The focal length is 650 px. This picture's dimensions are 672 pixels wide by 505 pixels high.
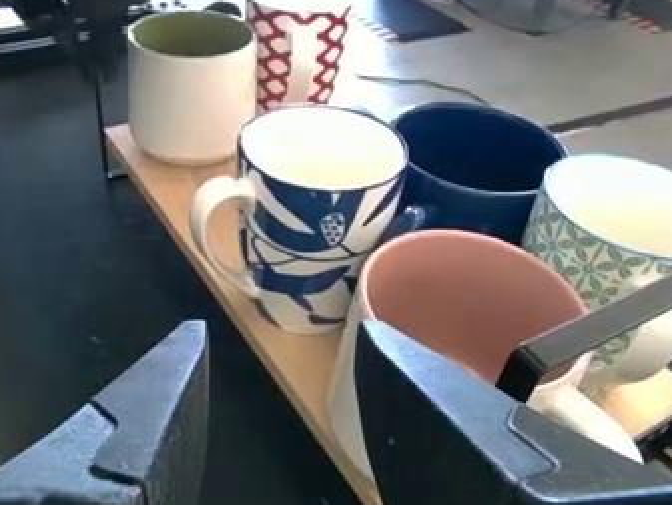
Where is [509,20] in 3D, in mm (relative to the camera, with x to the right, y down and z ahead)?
(820, -1117, 3284)

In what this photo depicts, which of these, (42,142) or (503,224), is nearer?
(503,224)

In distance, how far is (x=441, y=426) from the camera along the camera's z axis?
8.1cm

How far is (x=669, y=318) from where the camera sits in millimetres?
273

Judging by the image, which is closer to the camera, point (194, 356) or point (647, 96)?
point (194, 356)

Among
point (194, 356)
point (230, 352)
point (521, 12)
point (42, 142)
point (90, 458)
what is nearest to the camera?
point (90, 458)

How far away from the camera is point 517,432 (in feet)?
0.24

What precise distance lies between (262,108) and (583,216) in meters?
0.27

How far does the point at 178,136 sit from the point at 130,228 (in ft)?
0.27

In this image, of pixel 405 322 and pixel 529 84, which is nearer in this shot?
pixel 405 322

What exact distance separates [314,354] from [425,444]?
0.27m

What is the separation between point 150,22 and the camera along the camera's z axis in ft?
1.48

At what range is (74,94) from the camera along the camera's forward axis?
640mm

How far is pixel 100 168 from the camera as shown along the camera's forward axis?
1.787ft

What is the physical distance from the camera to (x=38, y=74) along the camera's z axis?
66.6 centimetres

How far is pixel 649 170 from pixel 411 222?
11.7 centimetres

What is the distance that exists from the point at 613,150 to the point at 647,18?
4.915 ft

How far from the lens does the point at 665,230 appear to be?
1.011 ft

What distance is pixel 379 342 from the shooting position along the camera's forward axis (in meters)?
0.10

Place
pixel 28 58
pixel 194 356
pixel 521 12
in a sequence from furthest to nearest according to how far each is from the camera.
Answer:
pixel 521 12 → pixel 28 58 → pixel 194 356

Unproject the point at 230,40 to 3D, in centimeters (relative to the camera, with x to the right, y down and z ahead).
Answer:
(-7.9, -15.6, 47.2)

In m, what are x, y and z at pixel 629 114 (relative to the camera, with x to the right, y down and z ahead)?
(1.095, -0.523, 2.654)

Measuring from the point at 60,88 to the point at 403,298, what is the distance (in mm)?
510
